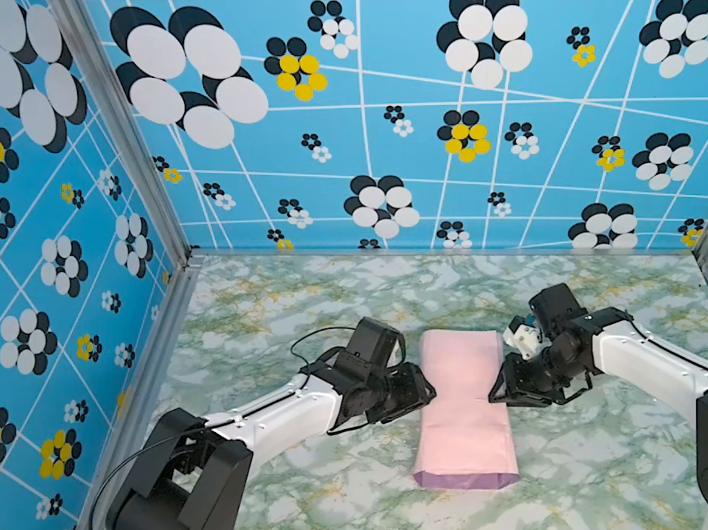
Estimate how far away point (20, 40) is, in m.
0.77
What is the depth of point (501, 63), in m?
0.94
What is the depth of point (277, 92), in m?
0.98
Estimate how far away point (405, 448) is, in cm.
93.8
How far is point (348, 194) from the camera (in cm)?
116.1
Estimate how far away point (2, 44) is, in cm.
73.5
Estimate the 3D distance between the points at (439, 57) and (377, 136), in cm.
19.5
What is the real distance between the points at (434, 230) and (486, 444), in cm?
53.6
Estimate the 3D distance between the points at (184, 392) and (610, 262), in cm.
92.3
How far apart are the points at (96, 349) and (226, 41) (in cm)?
57.3
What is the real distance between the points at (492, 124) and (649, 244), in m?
0.50
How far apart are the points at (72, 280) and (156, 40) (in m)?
0.42
